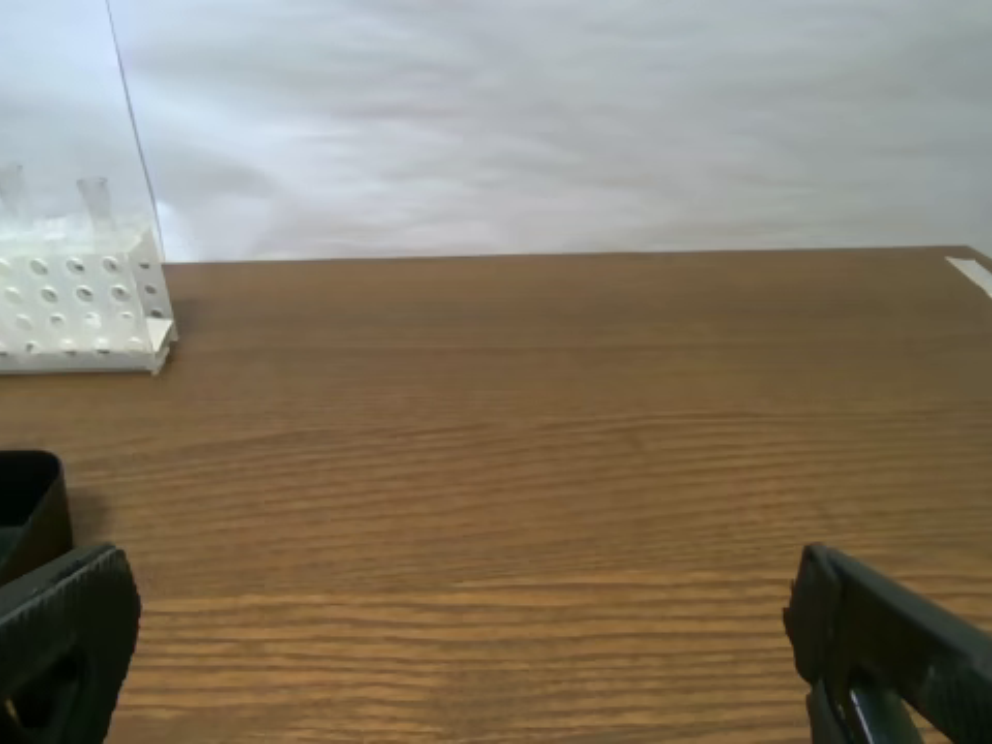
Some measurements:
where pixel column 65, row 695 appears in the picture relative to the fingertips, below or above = Below.
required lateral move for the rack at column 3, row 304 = Left.
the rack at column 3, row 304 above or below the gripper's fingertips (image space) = Above.
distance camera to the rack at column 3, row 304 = 421 mm.
